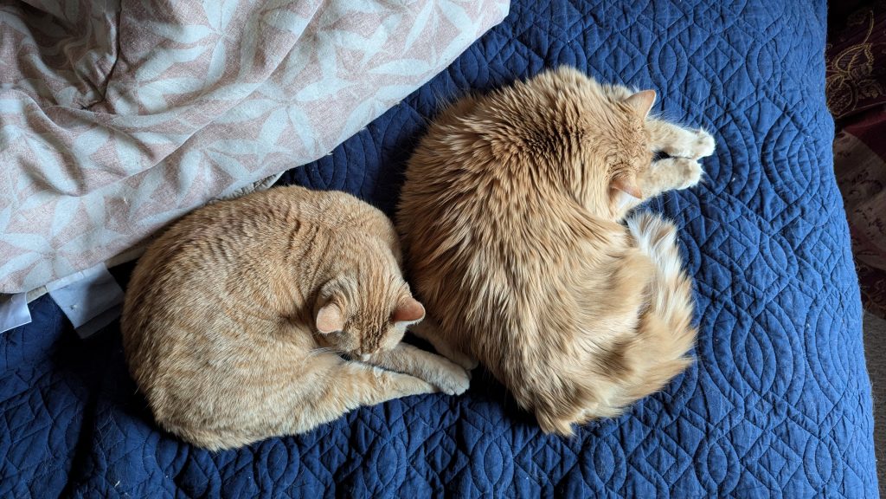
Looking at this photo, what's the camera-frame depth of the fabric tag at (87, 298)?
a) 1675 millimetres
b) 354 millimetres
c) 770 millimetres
c

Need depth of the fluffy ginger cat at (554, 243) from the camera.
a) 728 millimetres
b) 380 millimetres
a

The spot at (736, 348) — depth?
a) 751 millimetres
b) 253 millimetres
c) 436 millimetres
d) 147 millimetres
a

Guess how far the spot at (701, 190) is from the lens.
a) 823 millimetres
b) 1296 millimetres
a

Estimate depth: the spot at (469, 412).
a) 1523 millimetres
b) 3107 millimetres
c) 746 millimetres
c

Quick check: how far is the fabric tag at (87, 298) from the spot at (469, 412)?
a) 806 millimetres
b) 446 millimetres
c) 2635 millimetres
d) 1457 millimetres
b

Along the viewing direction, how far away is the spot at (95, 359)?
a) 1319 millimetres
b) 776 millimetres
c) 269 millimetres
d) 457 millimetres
b

